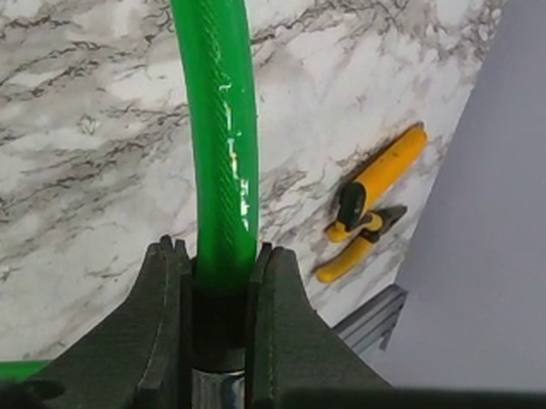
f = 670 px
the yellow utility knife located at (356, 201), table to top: 2.2 cm
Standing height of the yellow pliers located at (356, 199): 2.2 cm
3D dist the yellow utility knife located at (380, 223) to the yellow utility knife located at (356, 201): 9.1 cm
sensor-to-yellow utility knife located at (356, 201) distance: 50.2 cm
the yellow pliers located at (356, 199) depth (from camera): 50.2 cm
